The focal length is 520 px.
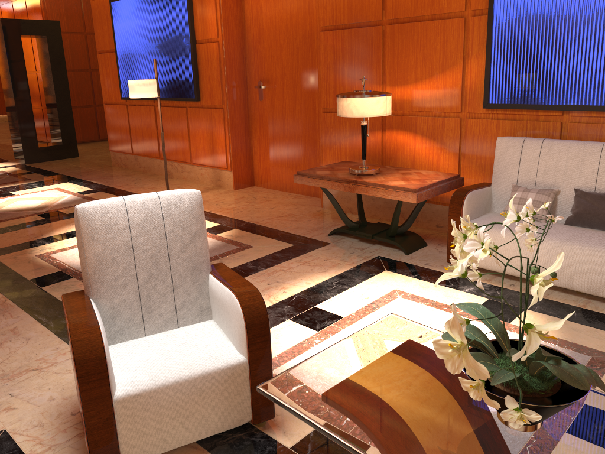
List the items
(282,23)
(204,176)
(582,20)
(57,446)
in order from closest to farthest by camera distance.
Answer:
(57,446) → (582,20) → (282,23) → (204,176)

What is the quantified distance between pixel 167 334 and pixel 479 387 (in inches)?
59.2

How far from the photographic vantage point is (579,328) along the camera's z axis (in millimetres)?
2979

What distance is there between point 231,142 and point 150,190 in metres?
1.31

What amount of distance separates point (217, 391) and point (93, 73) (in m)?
11.5

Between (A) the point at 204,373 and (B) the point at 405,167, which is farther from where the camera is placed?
(B) the point at 405,167

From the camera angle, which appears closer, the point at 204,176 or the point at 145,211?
the point at 145,211

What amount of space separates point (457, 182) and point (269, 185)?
3055mm

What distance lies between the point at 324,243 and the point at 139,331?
2.48 m

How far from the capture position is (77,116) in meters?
11.9

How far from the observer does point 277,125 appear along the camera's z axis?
254 inches

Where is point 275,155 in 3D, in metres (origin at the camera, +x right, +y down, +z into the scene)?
(-0.34, -0.63, 6.59)

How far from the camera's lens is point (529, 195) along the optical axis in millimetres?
3683

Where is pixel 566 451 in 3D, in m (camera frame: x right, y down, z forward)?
(0.69, 0.64, 1.36)

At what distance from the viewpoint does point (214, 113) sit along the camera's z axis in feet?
21.9

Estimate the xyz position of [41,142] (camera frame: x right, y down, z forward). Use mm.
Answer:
(-6294, -1526, 12632)

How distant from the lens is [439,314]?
320 centimetres

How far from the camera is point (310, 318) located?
10.5 feet

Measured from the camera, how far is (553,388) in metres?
1.39

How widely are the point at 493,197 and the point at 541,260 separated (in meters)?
0.74

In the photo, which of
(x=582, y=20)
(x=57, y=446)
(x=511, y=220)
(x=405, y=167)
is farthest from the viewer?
(x=405, y=167)

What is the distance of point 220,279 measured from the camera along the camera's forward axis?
2.33 m

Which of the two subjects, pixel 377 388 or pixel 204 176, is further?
pixel 204 176
